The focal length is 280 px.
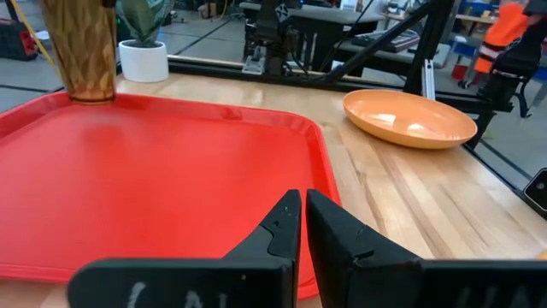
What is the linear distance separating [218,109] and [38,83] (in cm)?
315.4

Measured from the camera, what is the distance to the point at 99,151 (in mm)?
366

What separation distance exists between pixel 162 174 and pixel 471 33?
17.689 ft

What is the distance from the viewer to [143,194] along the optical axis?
0.307m

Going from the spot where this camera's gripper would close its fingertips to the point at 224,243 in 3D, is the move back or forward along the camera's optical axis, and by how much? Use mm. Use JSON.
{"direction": "forward", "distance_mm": 153}

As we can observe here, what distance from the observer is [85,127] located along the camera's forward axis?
417 millimetres

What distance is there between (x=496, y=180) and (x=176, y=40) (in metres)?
4.587

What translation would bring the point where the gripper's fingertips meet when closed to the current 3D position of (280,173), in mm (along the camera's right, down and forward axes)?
(-3, 3, 265)

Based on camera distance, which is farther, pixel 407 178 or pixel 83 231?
pixel 407 178

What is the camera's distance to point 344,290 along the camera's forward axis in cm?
6.3

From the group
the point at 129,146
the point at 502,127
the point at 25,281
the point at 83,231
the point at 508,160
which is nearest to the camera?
the point at 25,281

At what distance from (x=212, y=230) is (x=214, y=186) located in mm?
72

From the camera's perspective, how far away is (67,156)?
348mm

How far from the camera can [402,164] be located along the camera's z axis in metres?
0.430

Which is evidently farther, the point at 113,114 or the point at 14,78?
the point at 14,78

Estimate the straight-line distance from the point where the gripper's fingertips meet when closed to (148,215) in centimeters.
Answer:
22.7

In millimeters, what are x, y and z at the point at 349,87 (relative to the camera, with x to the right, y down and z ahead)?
(190, -179, 719)

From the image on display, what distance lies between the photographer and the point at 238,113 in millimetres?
494

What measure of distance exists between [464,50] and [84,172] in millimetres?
5129

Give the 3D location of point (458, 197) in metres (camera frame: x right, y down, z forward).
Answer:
(0.247, 0.055, 0.371)

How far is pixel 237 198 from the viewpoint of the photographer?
0.320m

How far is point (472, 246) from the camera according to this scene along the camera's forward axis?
29.6 cm

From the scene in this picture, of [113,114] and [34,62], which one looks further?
[34,62]

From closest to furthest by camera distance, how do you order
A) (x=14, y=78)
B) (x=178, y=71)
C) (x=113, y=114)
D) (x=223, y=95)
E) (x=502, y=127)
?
(x=113, y=114) < (x=223, y=95) < (x=178, y=71) < (x=14, y=78) < (x=502, y=127)

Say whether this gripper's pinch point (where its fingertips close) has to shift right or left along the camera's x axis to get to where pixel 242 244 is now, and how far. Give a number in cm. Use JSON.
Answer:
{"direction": "left", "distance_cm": 1.8}

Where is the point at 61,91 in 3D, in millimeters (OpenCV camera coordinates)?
(-361, -109, 460)

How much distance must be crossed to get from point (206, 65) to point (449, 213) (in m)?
0.642
